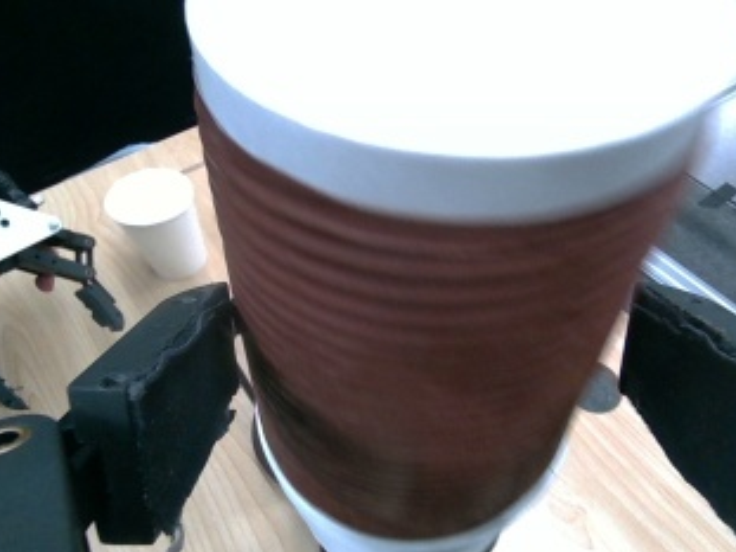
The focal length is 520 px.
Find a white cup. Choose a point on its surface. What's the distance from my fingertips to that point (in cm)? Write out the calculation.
Where the fingertips would meet: pixel (427, 314), depth ≈ 11.2 cm
White cup: pixel (150, 207), depth ≈ 45.9 cm
Forward = object depth - fingertip depth = 45.9 - 11.2 = 34.7 cm
Right of the fingertips ≈ -22.1 cm
Down from the fingertips ≈ -7.5 cm
Total distance = √(forward² + right² + down²) = √(34.7² + (-22.1)² + (-7.5)²) = 41.8 cm
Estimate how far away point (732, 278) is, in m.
1.327
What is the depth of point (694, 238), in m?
1.409
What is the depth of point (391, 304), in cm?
7.0
